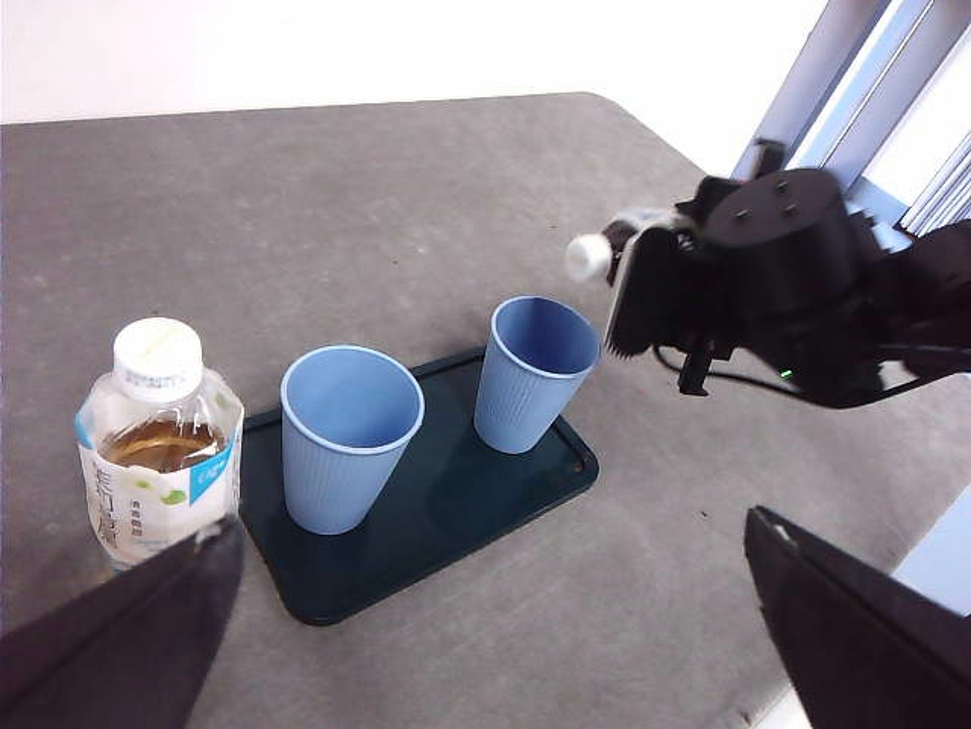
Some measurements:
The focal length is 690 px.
[request] Which side edge of the image, left or right, would the bottle seen at x=160, y=421 reach if pushed sideways along the longest route out?
[reply] Right
[request] Would you need to add to the bottle seen at x=160, y=421's x-coordinate to reach the centre's x?
[reply] Yes
